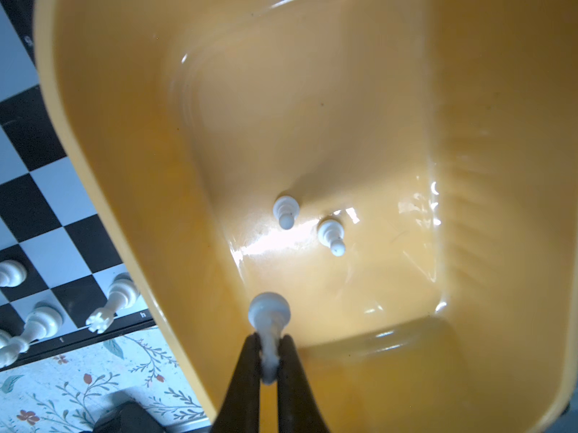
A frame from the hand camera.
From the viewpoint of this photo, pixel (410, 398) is 171 mm away.
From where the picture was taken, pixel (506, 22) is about 92 mm away.
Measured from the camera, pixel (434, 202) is 153 mm away.
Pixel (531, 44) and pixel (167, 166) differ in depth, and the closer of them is pixel (531, 44).
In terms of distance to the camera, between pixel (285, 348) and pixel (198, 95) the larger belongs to pixel (198, 95).
